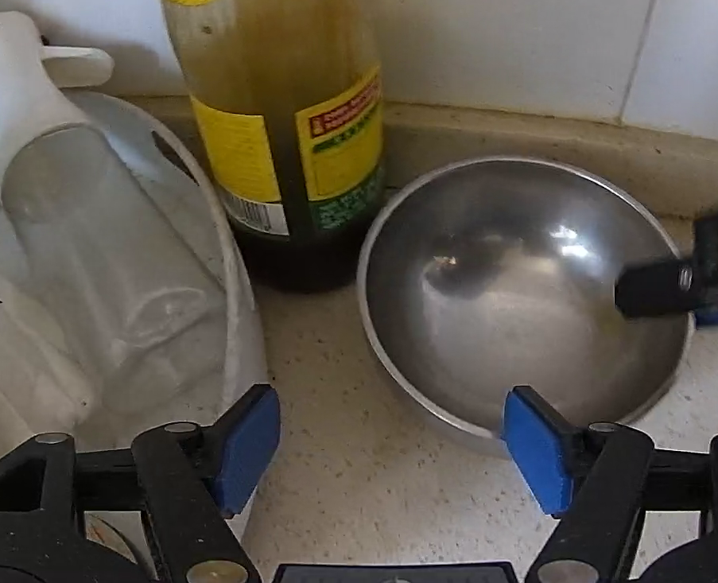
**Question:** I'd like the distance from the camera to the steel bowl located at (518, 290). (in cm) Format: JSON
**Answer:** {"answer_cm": 22.8}

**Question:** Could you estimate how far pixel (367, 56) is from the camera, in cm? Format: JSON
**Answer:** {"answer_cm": 17.3}

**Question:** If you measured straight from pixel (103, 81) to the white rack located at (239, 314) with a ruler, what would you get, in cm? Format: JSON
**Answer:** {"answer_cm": 14.7}

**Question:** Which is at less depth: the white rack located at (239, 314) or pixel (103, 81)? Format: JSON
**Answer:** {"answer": "white rack located at (239, 314)"}

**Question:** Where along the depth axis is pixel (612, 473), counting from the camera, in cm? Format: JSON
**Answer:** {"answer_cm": 8.1}

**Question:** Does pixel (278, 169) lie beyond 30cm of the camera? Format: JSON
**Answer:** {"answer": false}

